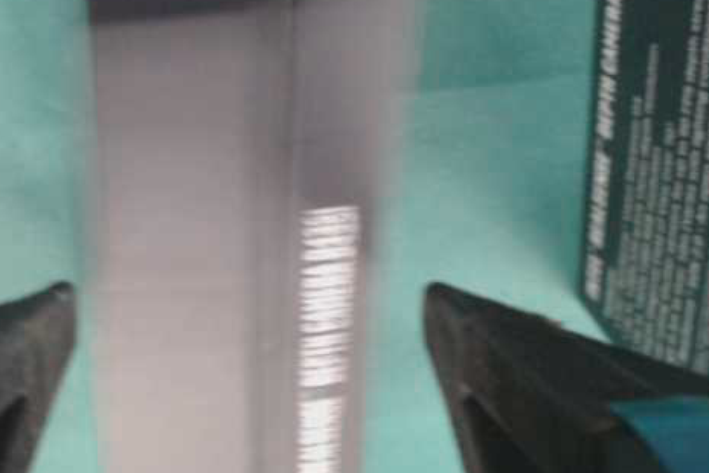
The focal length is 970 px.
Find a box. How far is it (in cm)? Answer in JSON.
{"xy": [249, 37], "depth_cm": 15.3}
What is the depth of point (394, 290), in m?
0.289
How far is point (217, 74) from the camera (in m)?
0.155
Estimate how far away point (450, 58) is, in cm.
25.4
